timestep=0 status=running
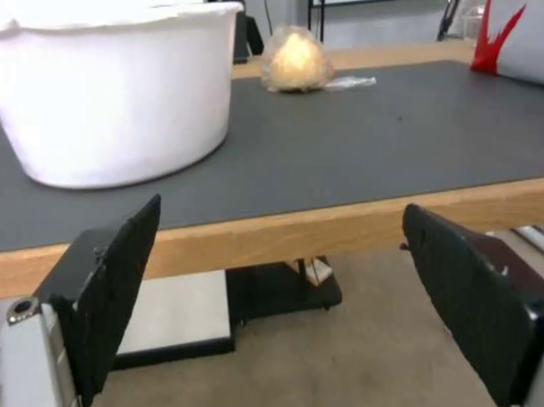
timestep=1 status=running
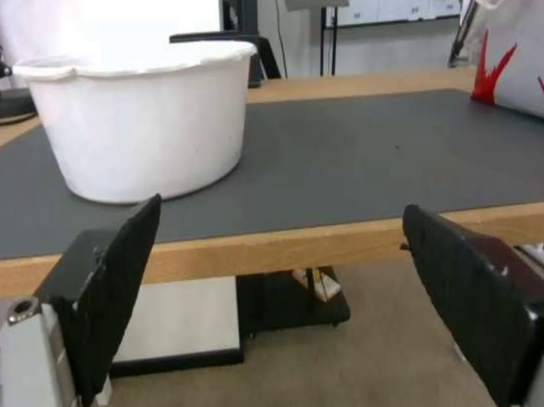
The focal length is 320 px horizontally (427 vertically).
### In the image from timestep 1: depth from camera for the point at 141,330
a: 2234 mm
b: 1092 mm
b

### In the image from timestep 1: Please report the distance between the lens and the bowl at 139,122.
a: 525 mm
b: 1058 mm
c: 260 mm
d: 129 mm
c

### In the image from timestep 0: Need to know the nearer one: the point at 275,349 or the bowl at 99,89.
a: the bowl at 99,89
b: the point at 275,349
a

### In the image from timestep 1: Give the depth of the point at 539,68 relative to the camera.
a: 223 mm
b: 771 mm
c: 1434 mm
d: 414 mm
d

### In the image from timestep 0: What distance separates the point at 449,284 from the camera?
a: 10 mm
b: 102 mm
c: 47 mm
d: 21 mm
b

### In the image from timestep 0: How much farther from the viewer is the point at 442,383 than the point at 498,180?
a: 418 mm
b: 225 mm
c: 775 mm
c

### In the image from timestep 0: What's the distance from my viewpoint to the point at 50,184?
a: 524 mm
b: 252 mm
b

